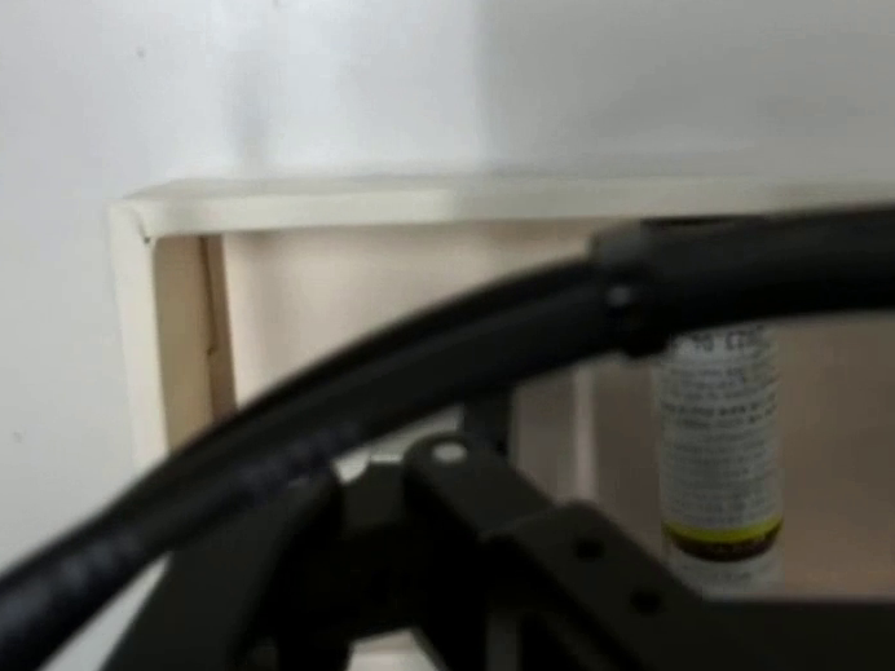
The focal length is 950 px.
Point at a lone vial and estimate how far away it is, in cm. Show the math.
Position in the image: (721, 427)
Edges: (658, 463), (780, 456)
Span in the image = sqrt((780 - 658)**2 + (463 - 456)**2) = 122 px
Actual span ~ 2.3 cm
Distance = focal length * actual span / span in the image = 950 * 2.3 / 122 = 17.9 cm
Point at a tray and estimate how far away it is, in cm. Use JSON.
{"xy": [454, 203], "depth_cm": 16.5}
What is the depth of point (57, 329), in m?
0.185
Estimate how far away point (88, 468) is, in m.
0.188
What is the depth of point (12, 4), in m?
0.174
